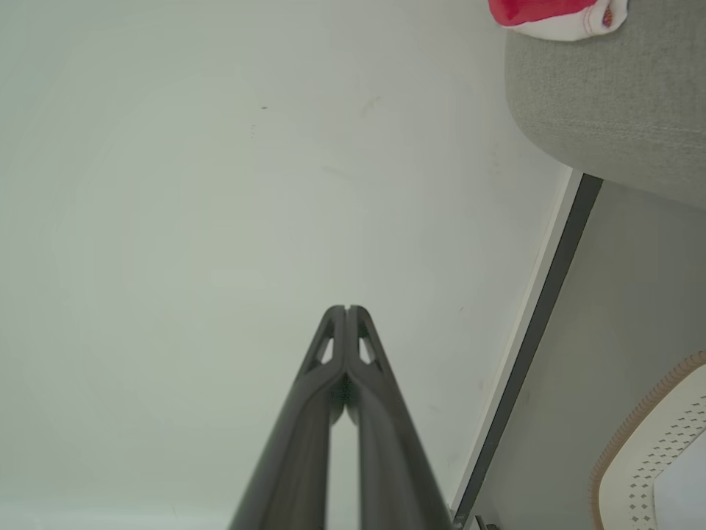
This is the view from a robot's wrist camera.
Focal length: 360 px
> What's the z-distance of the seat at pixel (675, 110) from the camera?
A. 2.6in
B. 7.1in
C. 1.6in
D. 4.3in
B
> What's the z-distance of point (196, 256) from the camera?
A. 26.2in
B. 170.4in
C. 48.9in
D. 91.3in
A
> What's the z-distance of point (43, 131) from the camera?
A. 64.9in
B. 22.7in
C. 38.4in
B
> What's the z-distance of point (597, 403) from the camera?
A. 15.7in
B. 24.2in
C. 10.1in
B
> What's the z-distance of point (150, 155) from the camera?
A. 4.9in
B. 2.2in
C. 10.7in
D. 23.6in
D
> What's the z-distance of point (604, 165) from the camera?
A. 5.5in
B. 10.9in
B
